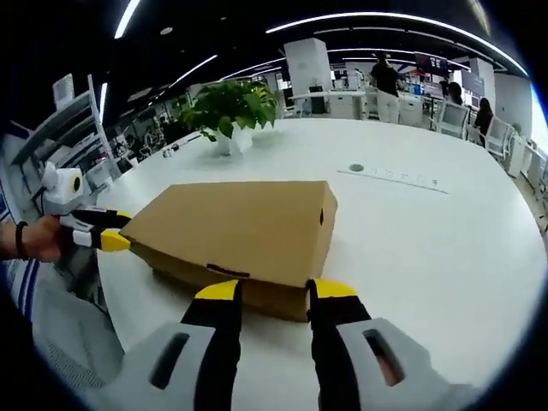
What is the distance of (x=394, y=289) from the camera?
0.17 meters

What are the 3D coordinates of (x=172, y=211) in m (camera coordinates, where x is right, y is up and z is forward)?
(-0.145, -0.013, 0.226)

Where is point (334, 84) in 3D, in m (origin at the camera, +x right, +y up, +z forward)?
(1.785, 3.542, 4.375)

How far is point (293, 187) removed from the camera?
0.677 feet

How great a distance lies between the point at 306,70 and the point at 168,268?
18.733ft

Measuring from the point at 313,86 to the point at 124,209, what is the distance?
5.47 meters

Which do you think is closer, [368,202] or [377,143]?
[368,202]

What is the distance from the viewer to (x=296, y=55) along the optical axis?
3986mm

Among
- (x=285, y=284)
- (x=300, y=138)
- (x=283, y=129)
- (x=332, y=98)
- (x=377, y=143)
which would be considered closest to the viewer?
(x=285, y=284)

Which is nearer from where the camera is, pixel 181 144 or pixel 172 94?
pixel 181 144

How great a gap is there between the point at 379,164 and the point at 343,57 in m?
6.46

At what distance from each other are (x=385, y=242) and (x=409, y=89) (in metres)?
5.49

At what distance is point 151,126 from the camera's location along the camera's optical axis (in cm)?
449.0

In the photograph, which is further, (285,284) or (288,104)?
(288,104)

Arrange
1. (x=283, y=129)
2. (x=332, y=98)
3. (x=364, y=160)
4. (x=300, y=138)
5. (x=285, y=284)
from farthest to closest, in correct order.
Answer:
(x=332, y=98), (x=283, y=129), (x=300, y=138), (x=364, y=160), (x=285, y=284)

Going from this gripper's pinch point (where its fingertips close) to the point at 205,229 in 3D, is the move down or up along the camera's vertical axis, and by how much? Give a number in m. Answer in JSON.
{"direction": "up", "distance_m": 0.027}

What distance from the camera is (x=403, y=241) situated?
22.2 centimetres

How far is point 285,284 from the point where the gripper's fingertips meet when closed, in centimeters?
1.8

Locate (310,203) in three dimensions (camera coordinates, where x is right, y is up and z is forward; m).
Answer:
(0.036, -0.001, 0.179)

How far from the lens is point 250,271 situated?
4.88 inches

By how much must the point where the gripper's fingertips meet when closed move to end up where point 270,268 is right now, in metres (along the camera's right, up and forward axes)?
(-0.015, 0.008, -0.004)

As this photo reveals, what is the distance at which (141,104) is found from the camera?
13.314 feet

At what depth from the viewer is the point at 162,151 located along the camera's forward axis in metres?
1.26

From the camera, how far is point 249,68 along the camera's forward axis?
483.4 centimetres

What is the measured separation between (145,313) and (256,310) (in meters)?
0.19

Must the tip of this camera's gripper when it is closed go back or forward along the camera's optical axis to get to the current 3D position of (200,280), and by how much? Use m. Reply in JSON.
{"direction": "forward", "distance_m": 0.036}

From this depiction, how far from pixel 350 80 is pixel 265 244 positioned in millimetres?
5595
